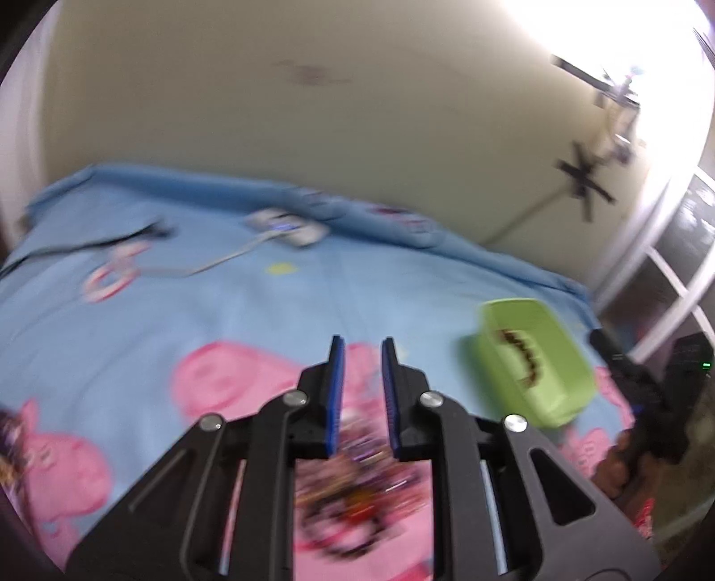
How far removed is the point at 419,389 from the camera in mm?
91

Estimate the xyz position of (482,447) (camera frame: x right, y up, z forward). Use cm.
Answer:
(3.8, -5.1, 6.8)

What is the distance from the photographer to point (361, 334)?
27.6 cm

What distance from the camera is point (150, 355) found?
0.585 feet

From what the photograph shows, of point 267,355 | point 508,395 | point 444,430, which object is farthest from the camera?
point 508,395

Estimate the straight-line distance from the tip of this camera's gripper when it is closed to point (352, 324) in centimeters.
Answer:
15.2

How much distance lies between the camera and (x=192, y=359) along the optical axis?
19.5 centimetres

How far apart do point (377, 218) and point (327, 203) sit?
0.074 metres

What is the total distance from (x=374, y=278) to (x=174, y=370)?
250 millimetres

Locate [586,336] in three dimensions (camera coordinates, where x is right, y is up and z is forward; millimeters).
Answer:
(489, -117, 441)

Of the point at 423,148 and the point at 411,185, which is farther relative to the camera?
the point at 411,185

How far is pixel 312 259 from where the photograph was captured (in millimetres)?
336

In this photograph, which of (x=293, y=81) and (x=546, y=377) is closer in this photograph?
(x=293, y=81)

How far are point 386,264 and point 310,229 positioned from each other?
115 millimetres

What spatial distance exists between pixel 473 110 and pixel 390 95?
0.389ft

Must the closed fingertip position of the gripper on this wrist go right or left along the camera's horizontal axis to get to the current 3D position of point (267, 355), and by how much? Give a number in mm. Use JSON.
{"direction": "left", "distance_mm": 82}

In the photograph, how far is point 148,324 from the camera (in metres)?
0.197

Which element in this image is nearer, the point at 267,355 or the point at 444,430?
the point at 444,430

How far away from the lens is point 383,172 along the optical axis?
370mm

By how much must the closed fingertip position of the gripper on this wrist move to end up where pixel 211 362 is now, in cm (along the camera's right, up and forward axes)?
(-12.5, -3.2, 6.9)

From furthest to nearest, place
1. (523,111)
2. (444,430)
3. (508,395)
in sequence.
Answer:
(523,111) → (508,395) → (444,430)

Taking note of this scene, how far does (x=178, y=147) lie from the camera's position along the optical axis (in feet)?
0.969

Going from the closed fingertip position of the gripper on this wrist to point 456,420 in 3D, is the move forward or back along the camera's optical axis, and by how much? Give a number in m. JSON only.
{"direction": "back", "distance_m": 0.059}

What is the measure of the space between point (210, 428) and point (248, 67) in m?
0.369

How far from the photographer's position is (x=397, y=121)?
318 millimetres

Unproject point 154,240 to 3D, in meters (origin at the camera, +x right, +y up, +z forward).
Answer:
(-0.255, 0.052, 0.267)

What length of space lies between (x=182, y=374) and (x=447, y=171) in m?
0.413
